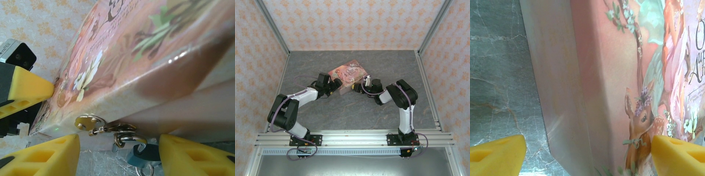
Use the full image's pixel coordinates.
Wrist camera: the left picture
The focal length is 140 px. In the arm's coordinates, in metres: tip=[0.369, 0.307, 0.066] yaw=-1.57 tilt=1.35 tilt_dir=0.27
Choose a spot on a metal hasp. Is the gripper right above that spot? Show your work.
Metal hasp: at (86, 122)
Where the gripper would land: (119, 140)
Error right in the picture ≈ 0.008 m (measured parallel to the ground, though from here the point appears left of the landing spot)
Error up in the picture ≈ -0.002 m
Picture right, in the arm's axes = (cos(yaw), sin(yaw)) = (cos(-1.57), sin(-1.57)) = (0.001, -1.000)
Picture up, in the arm's axes = (-sin(yaw), cos(yaw)) = (1.000, 0.001)
Move = error right × picture right + error up × picture up = 0.008 × (0.001, -1.000) + (-0.002) × (1.000, 0.001) = (-0.002, -0.008) m
Target = tip + move = (0.369, 0.307) + (-0.002, -0.008) = (0.367, 0.299) m
Distance to move = √((-0.002)² + (-0.008)²) = 0.008 m
Lined up (within 0.02 m)? 0.008 < 0.02, so yes
